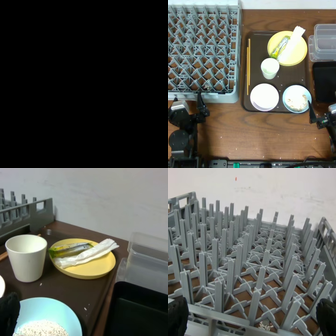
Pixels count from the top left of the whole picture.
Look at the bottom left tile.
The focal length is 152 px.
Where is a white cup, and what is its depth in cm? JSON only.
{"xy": [26, 256], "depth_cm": 28.0}
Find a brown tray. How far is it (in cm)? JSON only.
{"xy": [79, 290], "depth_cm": 33.1}
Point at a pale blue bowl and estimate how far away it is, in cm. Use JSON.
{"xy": [62, 310], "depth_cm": 25.0}
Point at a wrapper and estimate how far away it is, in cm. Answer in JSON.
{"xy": [79, 251], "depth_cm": 43.5}
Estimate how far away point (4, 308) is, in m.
0.081
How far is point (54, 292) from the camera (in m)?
0.313
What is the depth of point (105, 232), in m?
0.626
